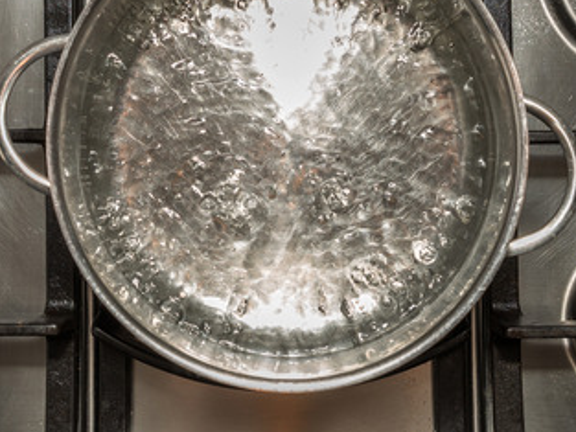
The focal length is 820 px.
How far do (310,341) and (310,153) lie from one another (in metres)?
0.14

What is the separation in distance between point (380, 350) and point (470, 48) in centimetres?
23

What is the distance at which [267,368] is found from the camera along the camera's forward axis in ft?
1.92

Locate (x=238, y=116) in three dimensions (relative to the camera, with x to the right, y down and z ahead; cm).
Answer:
(-4, -7, 59)

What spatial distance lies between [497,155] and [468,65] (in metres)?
0.07

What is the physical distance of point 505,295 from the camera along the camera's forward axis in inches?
25.0

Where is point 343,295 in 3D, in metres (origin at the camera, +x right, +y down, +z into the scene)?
(0.04, 0.06, 0.61)

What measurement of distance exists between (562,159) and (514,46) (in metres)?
0.10

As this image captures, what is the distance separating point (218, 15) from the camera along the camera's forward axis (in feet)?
1.98

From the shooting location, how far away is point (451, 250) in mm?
600

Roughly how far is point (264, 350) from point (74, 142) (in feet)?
0.66

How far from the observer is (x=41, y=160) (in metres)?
0.65

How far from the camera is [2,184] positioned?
0.65 metres

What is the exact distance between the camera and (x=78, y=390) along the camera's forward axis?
2.12 feet

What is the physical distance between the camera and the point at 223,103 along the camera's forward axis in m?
0.60

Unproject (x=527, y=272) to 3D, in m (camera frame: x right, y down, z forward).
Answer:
(0.19, 0.04, 0.65)

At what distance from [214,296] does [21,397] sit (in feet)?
0.61

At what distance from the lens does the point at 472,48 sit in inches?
23.0
